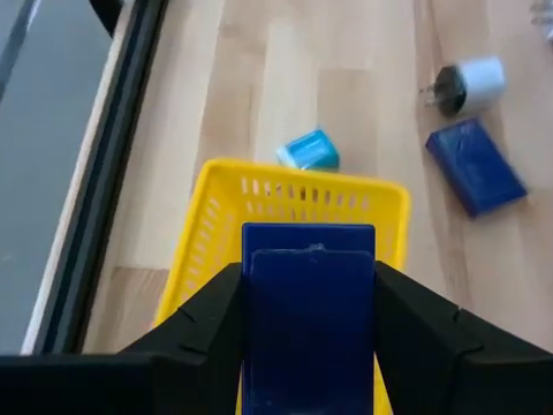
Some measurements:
is the point at (39, 27) more distant from the lens than the point at (258, 244)
Yes
is the point at (23, 249) more distant from the lens than the point at (222, 104)
Yes
is the point at (168, 195) more distant from the lens than the point at (269, 379)
Yes
Range to the point at (142, 138)? Use centimetres.
28.0 cm
